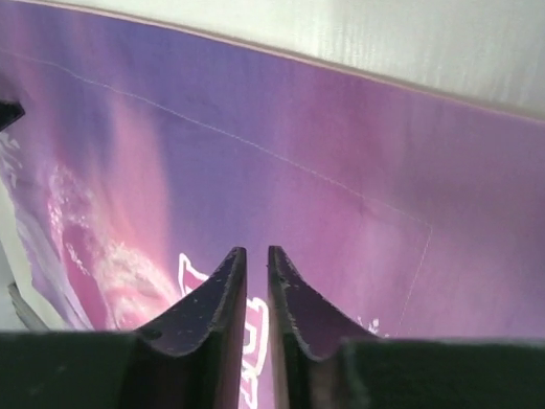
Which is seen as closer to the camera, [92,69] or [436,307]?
[436,307]

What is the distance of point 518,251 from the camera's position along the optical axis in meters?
0.14

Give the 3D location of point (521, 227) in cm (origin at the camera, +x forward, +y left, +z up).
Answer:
(13.4, -8.1, -0.7)

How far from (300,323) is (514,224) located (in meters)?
0.09

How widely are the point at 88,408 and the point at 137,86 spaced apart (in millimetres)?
240

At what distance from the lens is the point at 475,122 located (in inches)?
5.15

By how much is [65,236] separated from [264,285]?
30.2 centimetres

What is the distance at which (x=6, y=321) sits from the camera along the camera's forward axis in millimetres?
860

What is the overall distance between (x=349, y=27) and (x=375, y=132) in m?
0.04

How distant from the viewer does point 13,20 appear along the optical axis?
325 millimetres

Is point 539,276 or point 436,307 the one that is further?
point 436,307

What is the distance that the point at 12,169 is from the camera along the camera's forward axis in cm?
48.0

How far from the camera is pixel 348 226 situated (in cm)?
18.0

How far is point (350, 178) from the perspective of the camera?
17.0 centimetres

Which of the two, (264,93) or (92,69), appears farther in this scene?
(92,69)

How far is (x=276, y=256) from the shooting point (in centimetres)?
13.1

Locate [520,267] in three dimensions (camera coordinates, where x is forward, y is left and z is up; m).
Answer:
(0.139, -0.084, -0.021)
